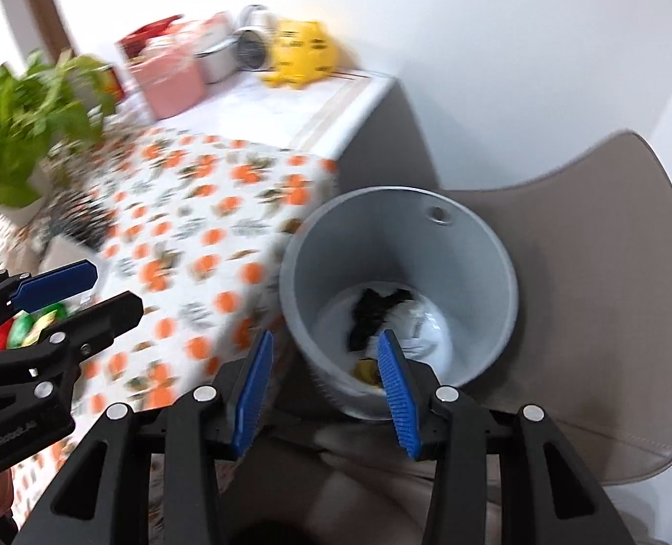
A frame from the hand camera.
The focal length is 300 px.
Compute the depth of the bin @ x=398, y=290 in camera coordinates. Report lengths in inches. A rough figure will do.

21 in

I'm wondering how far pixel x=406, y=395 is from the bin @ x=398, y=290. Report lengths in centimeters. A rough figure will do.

45 cm

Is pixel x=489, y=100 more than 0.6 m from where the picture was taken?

nope

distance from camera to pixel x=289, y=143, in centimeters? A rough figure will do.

36 cm

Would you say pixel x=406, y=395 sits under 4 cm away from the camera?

nope

